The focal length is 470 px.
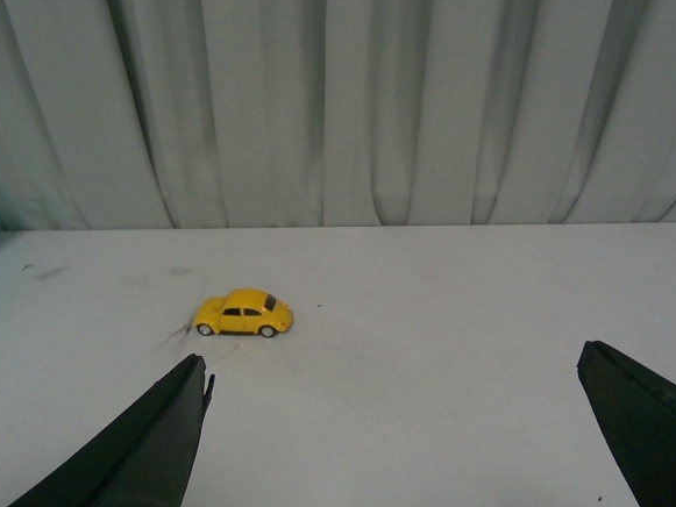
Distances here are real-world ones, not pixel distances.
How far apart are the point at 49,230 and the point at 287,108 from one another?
0.429 meters

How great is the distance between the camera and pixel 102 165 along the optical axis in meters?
0.595

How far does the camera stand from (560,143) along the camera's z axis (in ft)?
1.952

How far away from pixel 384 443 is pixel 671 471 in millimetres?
327

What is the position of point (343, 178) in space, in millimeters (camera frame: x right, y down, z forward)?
(8, -100, 620)

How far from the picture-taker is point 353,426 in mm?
397

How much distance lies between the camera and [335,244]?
66.2 cm

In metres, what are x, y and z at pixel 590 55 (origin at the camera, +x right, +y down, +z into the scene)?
(0.293, -0.231, 0.534)

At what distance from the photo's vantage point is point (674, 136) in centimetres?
58.3

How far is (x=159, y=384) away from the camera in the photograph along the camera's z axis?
3.51 inches

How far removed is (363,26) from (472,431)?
42.9cm

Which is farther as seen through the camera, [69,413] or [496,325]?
[496,325]

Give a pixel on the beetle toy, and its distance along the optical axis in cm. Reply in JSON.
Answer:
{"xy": [243, 314], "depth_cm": 47.0}

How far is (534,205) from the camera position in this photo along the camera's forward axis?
652 mm

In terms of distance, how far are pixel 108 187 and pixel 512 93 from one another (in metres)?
0.540

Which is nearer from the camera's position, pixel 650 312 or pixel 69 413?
pixel 69 413

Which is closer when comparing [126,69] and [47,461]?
[47,461]

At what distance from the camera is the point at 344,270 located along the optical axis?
60.6 centimetres
